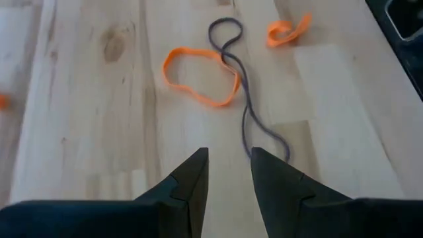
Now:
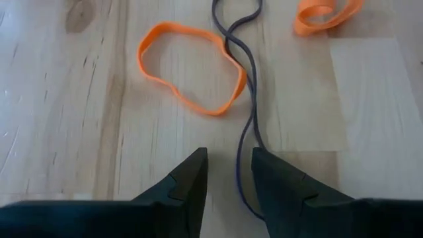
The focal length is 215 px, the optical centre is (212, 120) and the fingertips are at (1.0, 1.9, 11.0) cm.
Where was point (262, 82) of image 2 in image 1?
[251, 81]
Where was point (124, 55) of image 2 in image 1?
[151, 73]
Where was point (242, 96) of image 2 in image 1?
[239, 91]
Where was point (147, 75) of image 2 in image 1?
[170, 84]
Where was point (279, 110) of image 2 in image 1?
[266, 98]
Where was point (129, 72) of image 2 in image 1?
[157, 84]
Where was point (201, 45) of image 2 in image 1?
[205, 60]
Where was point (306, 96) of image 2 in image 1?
[282, 88]
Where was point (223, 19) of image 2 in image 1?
[217, 41]
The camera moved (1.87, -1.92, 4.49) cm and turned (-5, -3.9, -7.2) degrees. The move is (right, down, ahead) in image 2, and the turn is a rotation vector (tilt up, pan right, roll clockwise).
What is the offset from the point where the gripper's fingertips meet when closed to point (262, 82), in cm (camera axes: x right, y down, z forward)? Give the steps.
In image 1: (251, 81)
Lens distortion: small
Without the rotation = (251, 81) rotated by (5, 3.9, 7.2) degrees = (273, 67)
Shift in y = 67 − 82 = -15 px
Pixels from centre = 67 − 120 = -53 px
Depth = (focal length × move down − pixels from centre × move ahead) ÷ shift = (215 × (-1.92) − (-53) × 4.49) ÷ (-15) = (-412.8 − (-237.97)) ÷ (-15) = -174.83 ÷ (-15) = 11.7 cm
Right of the camera = (x − centre x) × depth ÷ focal length = (262 − 212) × 11.7 ÷ 215 = 2.7 cm
Down from the camera = (y − centre y) × depth ÷ focal length = (82 − 120) × 11.7 ÷ 215 = -2.1 cm
Offset = (right, down, depth) − fingertips = (2.7, -2.1, 11.7) − (1.0, 1.9, 11.0) = (1.7, -4.0, 0.7) cm
Between the fingers? no
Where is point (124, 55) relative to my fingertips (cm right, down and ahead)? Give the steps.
In image 1: (151, 73)
Lens distortion: small
Without the rotation = (151, 73) rotated by (5, 3.9, 7.2) degrees = (173, 47)
Shift in x = 173 − 124 = 49 px
Pixels from centre = 173 − 212 = -39 px
Depth = (focal length × move right − pixels from centre × move ahead) ÷ shift = (215 × 1.87 − (-39) × 4.49) ÷ 49 = (402.05 − (-175.11)) ÷ 49 = 577.16 ÷ 49 = 11.8 cm
Right of the camera = (x − centre x) × depth ÷ focal length = (124 − 212) × 11.8 ÷ 215 = -4.8 cm
Down from the camera = (y − centre y) × depth ÷ focal length = (55 − 120) × 11.8 ÷ 215 = -3.6 cm
Offset = (right, down, depth) − fingertips = (-4.8, -3.6, 11.8) − (1.0, 1.9, 11.0) = (-5.8, -5.5, 0.8) cm
Between the fingers? no
